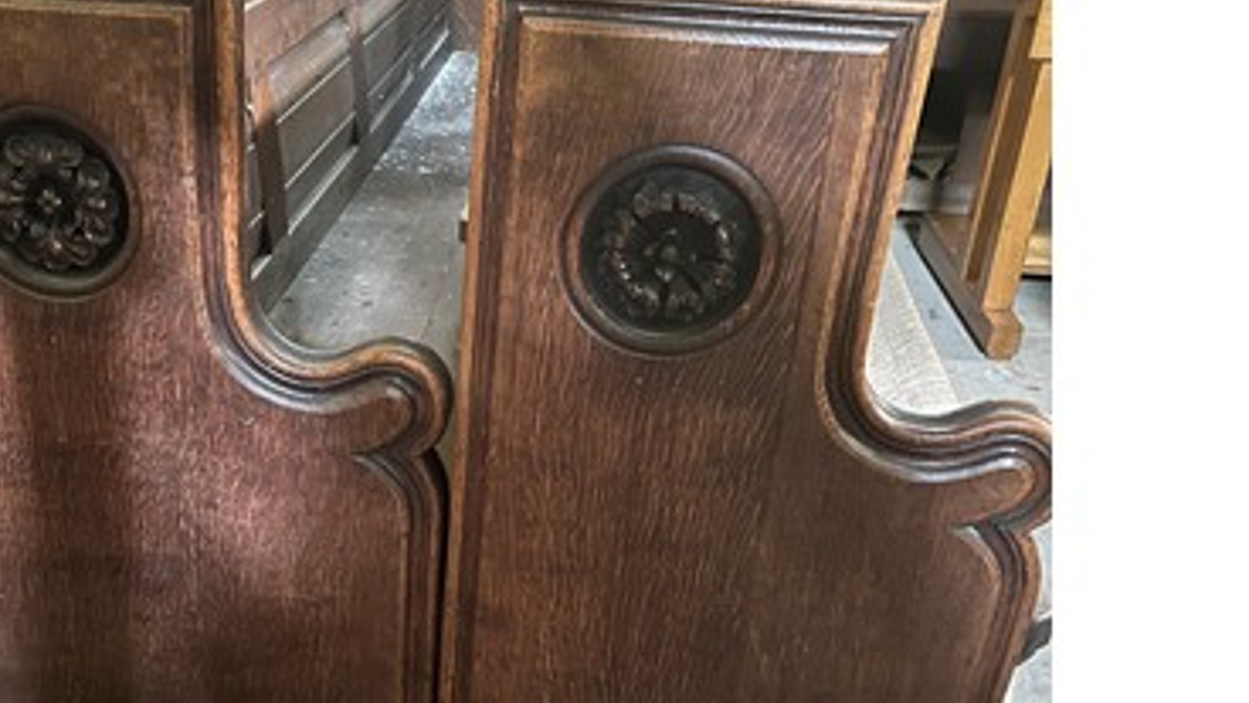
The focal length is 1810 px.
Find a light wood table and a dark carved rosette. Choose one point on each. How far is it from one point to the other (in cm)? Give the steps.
Light wood table: at (1002, 185), depth ≈ 352.6 cm
Dark carved rosette: at (670, 249), depth ≈ 144.2 cm
Difference across the image ≈ 101.0 cm
Depth difference = 352.6 - 144.2 = 208.4 cm
Straight-line distance = √(difference across the image² + depth difference²) = √(101.0² + 208.4²) = 231.6 cm
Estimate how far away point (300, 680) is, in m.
1.729
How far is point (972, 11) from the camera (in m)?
4.114
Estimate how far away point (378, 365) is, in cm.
154.9
